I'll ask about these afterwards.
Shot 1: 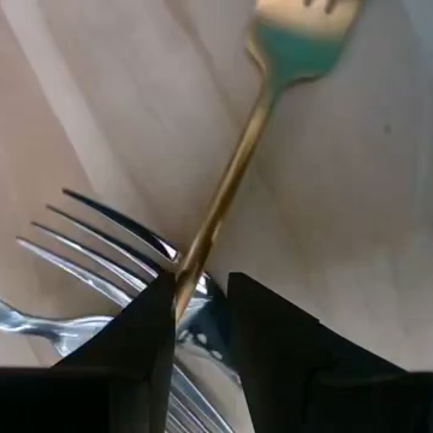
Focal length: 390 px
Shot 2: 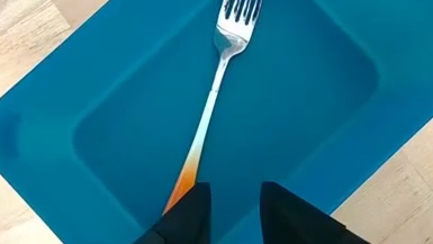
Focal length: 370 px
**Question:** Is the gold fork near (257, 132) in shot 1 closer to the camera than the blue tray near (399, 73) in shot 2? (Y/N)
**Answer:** Y

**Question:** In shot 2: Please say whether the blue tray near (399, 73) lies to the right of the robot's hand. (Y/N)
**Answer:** Y

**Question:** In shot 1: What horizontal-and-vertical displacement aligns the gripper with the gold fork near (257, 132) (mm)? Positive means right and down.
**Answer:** +15, -42

